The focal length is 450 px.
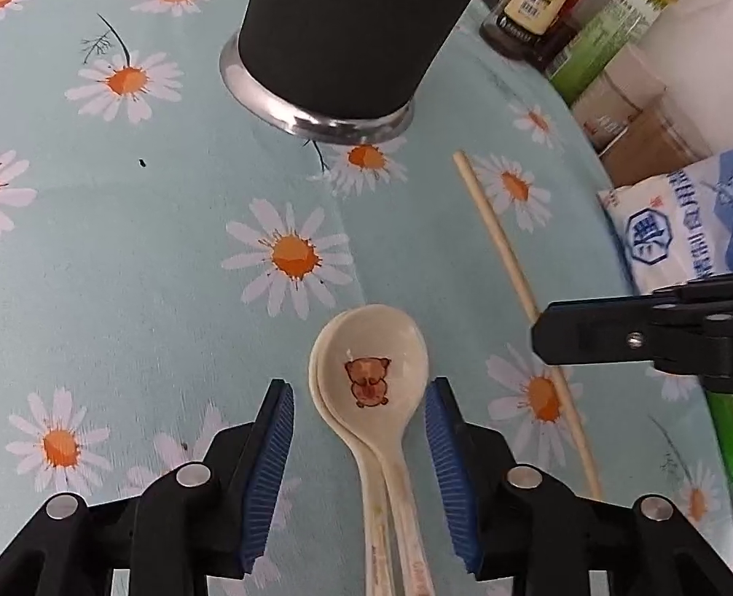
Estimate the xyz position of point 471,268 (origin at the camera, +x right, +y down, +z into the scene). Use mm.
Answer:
(52, -14, 218)

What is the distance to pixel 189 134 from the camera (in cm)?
19.0

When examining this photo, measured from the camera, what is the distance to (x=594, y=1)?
1.013 ft

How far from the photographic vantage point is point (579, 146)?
328 millimetres

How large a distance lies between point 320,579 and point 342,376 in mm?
73

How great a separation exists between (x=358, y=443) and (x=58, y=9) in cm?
30.8

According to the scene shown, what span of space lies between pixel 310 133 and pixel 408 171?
56 millimetres

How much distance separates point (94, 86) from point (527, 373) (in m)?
0.26

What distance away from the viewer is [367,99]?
0.699 ft

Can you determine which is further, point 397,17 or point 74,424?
point 397,17

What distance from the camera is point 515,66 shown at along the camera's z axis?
1.180 feet

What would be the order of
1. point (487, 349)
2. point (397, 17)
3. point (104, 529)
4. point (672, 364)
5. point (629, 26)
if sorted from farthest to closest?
point (629, 26) > point (487, 349) > point (397, 17) > point (672, 364) > point (104, 529)

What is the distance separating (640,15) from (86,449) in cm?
45.7

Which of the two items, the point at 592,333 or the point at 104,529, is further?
the point at 592,333

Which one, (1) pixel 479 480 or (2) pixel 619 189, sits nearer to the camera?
(1) pixel 479 480

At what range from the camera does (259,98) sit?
0.686ft

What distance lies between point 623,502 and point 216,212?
0.24m

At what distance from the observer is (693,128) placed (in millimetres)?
267

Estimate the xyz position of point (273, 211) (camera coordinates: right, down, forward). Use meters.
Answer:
(-0.040, -0.037, 0.190)

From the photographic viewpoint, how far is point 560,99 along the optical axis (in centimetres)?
34.4

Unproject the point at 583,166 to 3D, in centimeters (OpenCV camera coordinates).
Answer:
(17.4, -10.3, 31.8)

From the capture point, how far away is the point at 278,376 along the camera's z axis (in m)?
0.16

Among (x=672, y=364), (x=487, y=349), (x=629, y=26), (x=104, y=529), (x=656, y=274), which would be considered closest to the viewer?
(x=104, y=529)
